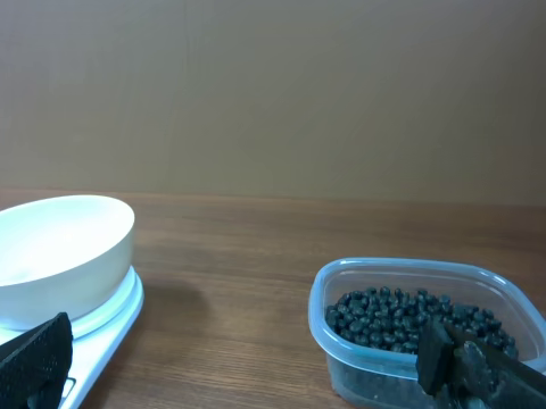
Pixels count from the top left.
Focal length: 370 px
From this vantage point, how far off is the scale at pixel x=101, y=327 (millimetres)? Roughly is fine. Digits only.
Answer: 333
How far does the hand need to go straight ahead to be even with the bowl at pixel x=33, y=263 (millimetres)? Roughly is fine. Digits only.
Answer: 257
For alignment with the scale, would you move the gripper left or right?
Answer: left
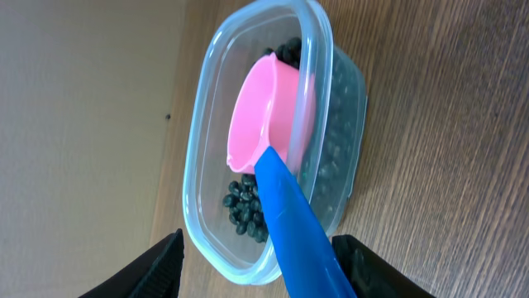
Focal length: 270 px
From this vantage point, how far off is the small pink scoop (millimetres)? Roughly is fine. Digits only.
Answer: 140
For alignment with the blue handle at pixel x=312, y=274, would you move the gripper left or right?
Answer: right
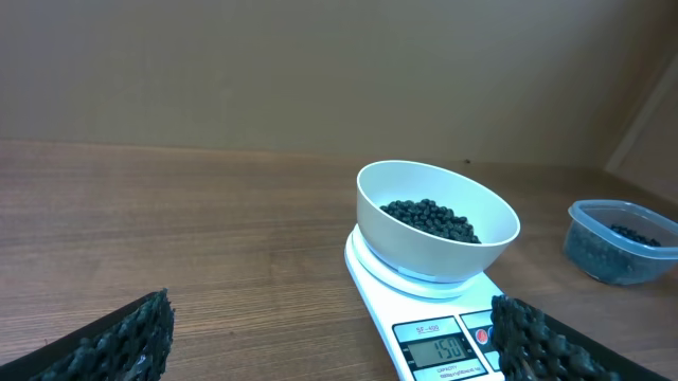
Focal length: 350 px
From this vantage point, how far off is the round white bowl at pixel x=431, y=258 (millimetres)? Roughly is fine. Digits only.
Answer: 294
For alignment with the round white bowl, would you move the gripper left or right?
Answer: right
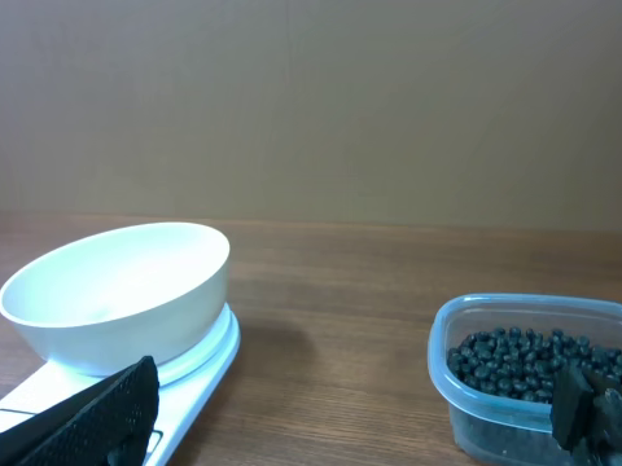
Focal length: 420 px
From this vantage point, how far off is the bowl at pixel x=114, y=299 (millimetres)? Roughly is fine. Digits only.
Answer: 392
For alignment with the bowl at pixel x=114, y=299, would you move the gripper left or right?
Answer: left
